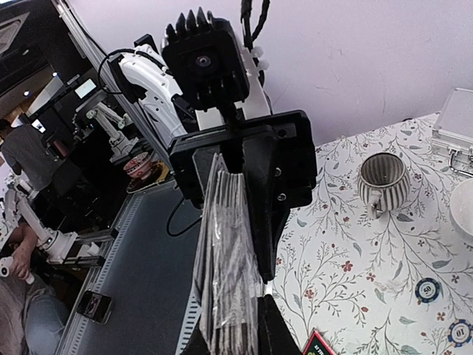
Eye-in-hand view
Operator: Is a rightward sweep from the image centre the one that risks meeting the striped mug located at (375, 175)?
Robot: Yes
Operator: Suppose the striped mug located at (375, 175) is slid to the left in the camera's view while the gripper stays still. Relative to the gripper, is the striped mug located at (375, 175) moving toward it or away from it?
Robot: Toward it
